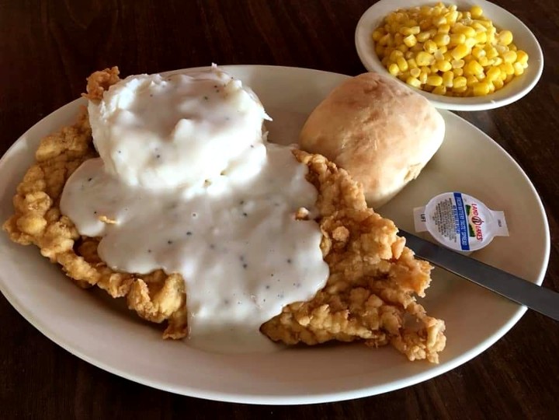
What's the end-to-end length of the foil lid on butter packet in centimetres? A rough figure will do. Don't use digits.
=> five centimetres
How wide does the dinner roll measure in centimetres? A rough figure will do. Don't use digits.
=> seven centimetres
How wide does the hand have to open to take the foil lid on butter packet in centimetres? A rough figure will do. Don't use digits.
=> three centimetres
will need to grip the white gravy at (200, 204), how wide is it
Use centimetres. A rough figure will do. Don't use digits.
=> fourteen centimetres
